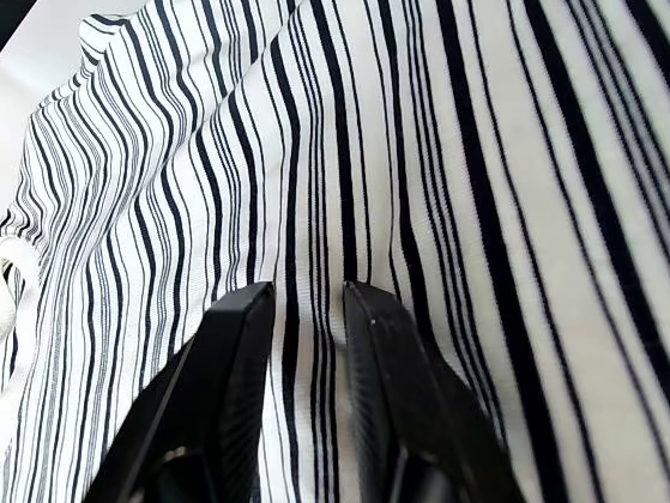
- 3D dist the spot at pixel (x=367, y=52) to the spot at pixel (x=410, y=325) (centimeters): 8.7
- closest to lens, the spot at pixel (x=367, y=52) or the spot at pixel (x=98, y=121): spot at pixel (x=367, y=52)
- the spot at pixel (x=70, y=308) observed depth (centimeters): 17.3
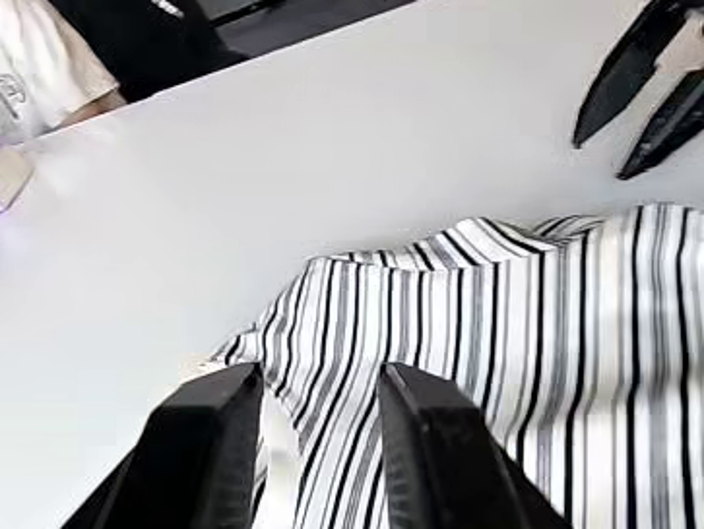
- 3D dist the spot at pixel (x=59, y=90) to the spot at pixel (x=76, y=394) (centimeters): 77.2
- closest to lens, the spot at pixel (x=642, y=163) or the spot at pixel (x=76, y=394): spot at pixel (x=642, y=163)
- the spot at pixel (x=383, y=293) observed depth (centimeters): 32.7
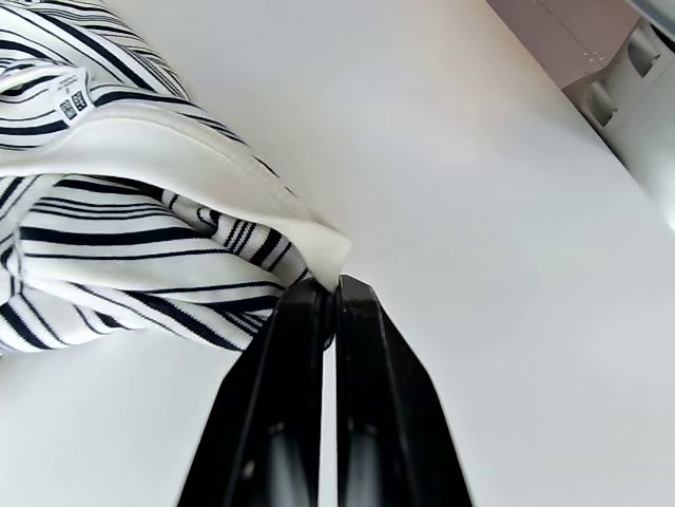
- 3D dist the spot at pixel (x=65, y=97) to the spot at pixel (x=174, y=40) (centimeters): 9.4
- closest to lens, the spot at pixel (x=174, y=40) or the spot at pixel (x=191, y=219): spot at pixel (x=191, y=219)
- the spot at pixel (x=179, y=275) observed depth (centimeters): 9.8
